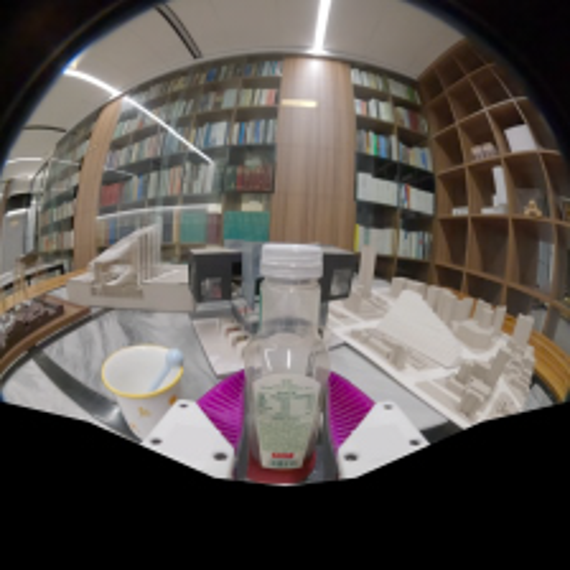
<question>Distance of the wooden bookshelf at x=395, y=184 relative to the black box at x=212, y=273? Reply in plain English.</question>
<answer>They're about 209.9 cm apart.</answer>
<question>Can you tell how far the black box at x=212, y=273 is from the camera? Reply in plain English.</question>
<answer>I'd estimate 42.0 cm.</answer>
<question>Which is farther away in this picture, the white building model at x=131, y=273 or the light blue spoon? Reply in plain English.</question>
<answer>The white building model, I'd say.</answer>
